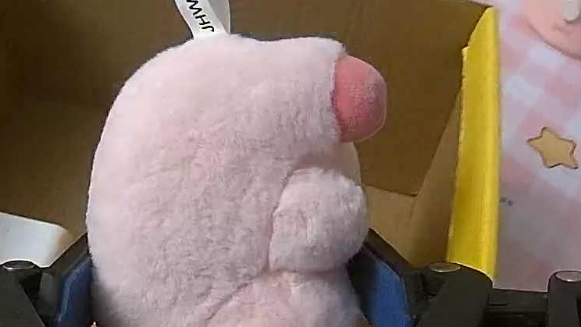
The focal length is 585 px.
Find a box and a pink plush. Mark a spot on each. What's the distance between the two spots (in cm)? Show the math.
Box: pixel (479, 145), depth: about 16.2 cm
Pink plush: pixel (233, 208), depth: about 10.9 cm
Offset in the image plane: about 7.4 cm
Depth offset = 16.2 - 10.9 = 5.3 cm
Total distance = sqrt(offset in the image plane^2 + depth offset^2) = sqrt(7.4^2 + 5.3^2) = 9.1 cm
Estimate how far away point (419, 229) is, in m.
0.240
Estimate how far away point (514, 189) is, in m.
0.292
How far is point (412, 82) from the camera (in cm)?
23.8
